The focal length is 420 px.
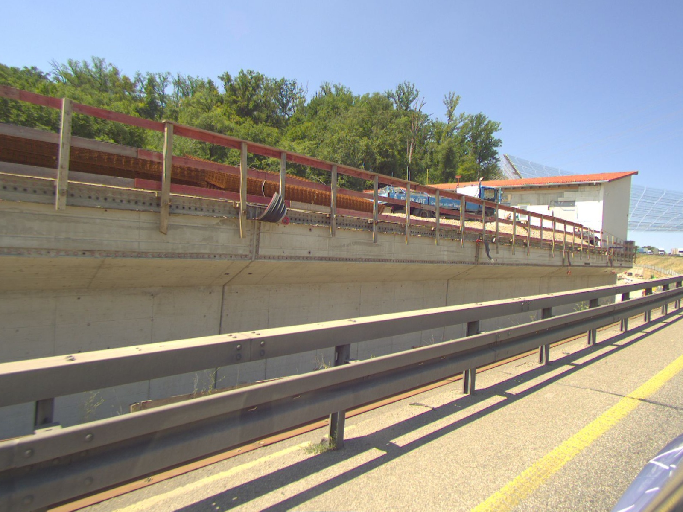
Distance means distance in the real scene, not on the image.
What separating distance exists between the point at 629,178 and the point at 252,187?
3814cm

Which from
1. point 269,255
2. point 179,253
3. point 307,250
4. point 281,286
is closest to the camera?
point 179,253

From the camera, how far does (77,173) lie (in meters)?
6.61

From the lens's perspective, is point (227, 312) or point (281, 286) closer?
point (227, 312)

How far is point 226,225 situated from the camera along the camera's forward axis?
861 centimetres

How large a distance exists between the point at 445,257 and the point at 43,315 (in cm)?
1146

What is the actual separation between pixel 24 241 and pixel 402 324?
37.4 feet

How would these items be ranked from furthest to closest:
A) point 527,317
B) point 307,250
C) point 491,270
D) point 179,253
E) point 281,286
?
point 527,317 > point 491,270 > point 281,286 > point 307,250 > point 179,253

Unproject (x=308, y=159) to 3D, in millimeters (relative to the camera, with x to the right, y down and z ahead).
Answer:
(-777, -2207, 9990)

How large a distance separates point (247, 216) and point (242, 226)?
27 centimetres

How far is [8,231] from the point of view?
6077 mm

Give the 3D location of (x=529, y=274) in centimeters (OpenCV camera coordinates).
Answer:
(972, 91, 2242)

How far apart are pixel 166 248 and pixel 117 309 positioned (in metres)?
1.73

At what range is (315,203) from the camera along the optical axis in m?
11.7

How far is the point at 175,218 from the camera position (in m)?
7.85

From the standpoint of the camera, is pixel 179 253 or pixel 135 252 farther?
pixel 179 253

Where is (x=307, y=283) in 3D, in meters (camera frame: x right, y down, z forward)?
(-0.96, 0.73, 11.72)

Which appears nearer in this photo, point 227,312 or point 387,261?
point 227,312

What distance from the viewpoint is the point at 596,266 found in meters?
28.3

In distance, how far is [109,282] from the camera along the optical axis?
794 centimetres

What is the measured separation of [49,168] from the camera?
20.8ft

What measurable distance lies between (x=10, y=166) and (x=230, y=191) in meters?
3.61

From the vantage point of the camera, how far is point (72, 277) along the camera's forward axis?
729 centimetres
